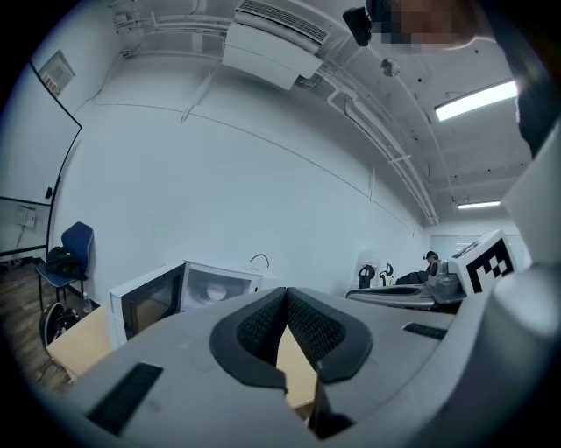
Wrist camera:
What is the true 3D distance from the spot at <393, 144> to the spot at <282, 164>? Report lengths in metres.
1.543
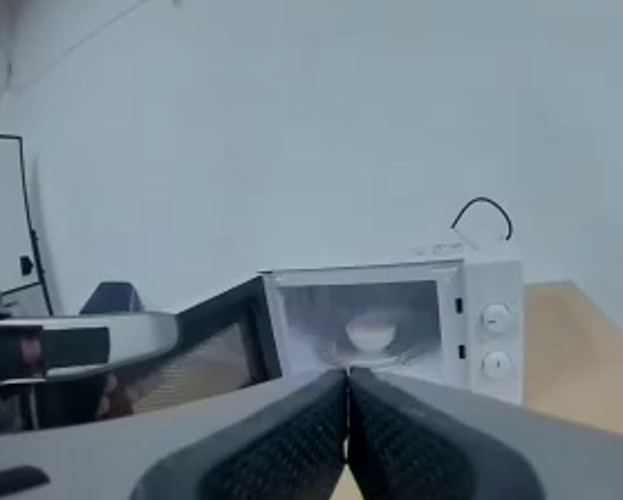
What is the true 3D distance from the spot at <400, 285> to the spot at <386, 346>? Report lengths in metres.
0.133
